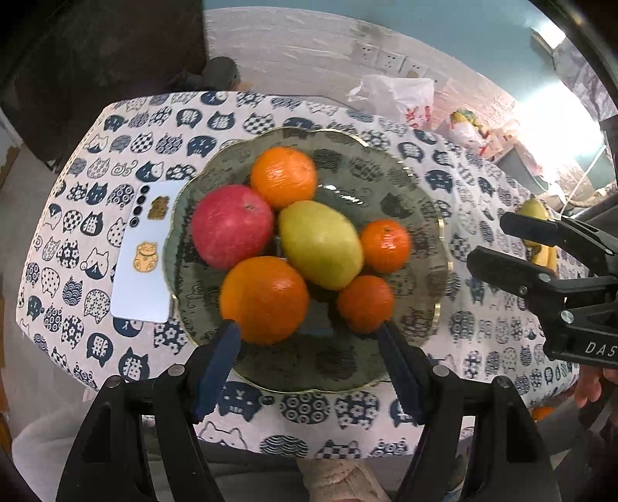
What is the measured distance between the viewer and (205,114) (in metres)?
0.26

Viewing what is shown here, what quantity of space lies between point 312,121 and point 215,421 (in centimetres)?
34.4

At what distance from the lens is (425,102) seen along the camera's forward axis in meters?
0.57

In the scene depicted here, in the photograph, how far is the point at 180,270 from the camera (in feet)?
0.69

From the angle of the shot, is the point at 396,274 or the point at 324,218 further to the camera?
the point at 396,274

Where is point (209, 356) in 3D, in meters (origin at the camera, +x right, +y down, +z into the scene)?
(-0.036, 0.036, 0.077)

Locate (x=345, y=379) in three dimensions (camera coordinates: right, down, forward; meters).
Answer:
(0.032, 0.100, 0.180)

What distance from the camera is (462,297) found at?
0.692ft

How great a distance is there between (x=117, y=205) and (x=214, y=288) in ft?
0.57

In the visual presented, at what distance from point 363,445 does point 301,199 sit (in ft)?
0.76

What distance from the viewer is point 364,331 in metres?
0.18

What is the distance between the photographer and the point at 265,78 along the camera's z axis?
67.2cm

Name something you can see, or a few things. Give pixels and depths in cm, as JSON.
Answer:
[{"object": "plate", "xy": [432, 216], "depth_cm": 20.5}]

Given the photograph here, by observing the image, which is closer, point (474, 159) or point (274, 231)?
point (274, 231)

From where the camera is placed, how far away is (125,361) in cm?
16.0

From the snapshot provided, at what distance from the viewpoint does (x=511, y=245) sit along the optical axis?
279 mm

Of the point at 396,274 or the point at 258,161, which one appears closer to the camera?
the point at 258,161

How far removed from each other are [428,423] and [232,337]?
8.4cm
